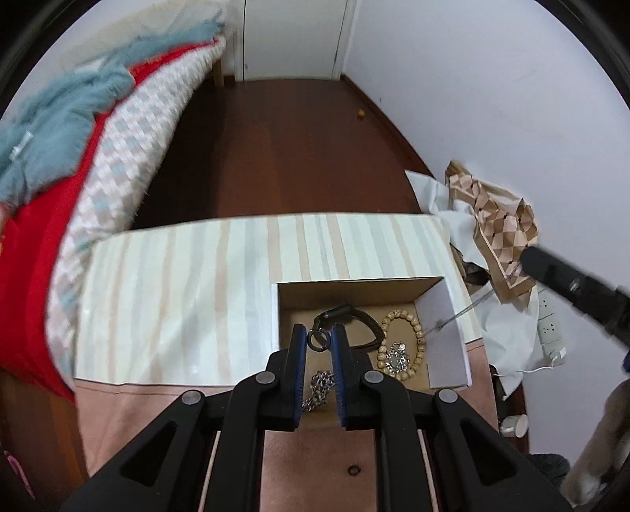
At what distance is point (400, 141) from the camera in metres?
1.222

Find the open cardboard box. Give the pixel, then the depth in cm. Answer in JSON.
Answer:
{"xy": [445, 339], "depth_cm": 22.6}

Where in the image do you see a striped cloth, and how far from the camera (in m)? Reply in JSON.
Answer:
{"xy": [197, 284], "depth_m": 0.261}

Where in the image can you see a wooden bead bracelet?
(417,335)

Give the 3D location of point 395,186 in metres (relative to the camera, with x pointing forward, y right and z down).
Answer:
(1.080, 0.381, -0.388)

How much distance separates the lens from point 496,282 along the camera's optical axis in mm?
591

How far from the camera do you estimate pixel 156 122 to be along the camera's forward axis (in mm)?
428

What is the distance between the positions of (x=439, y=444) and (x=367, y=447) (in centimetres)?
21.1

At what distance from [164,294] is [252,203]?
718 millimetres

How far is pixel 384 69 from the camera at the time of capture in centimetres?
113.6

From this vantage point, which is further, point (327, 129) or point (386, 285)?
point (327, 129)

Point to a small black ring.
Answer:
[318, 341]

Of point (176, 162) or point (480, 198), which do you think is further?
point (176, 162)

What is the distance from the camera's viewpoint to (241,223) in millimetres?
310

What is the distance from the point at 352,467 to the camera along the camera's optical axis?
7.47 inches

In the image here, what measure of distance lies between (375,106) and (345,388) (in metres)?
1.787

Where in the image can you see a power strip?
(551,331)

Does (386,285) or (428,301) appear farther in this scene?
(428,301)

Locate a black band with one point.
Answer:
(366,321)

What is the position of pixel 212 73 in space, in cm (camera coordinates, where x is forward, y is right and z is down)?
(137.0, -86.2, -159.3)

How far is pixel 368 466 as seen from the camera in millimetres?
193

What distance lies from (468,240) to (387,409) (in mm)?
802

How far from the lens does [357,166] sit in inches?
43.50
